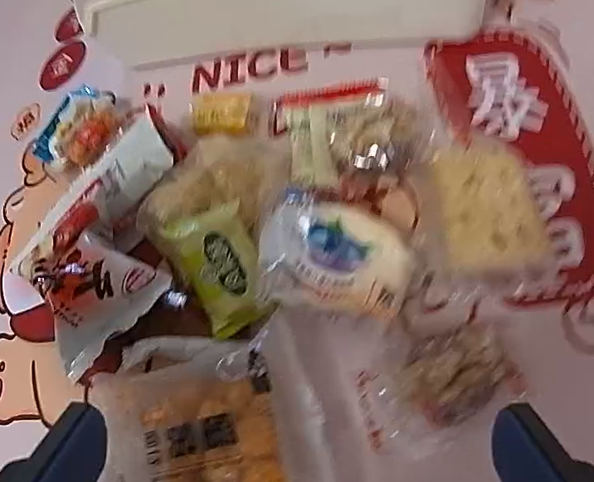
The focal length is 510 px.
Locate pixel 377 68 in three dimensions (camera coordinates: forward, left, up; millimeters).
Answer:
(343, -57, 123)

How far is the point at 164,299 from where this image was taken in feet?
0.951

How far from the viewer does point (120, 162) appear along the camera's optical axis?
1.021 feet

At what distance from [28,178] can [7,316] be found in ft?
0.396

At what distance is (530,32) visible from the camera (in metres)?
0.328

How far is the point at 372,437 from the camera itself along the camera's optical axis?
252 millimetres

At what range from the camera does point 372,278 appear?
25.1cm

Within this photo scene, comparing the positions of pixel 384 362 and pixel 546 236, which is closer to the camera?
pixel 546 236

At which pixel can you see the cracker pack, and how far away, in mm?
[202,445], 226 mm

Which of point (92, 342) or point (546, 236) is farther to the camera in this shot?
point (92, 342)

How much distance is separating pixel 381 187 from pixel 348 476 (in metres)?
0.167

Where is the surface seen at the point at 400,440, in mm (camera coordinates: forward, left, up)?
(248, -54, -104)

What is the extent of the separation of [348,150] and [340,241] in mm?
54

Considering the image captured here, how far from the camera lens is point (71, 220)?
0.283 meters

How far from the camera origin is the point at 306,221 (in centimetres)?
26.0

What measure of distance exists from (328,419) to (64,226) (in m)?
0.190

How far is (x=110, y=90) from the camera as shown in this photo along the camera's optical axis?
401mm

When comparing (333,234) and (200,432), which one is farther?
(333,234)
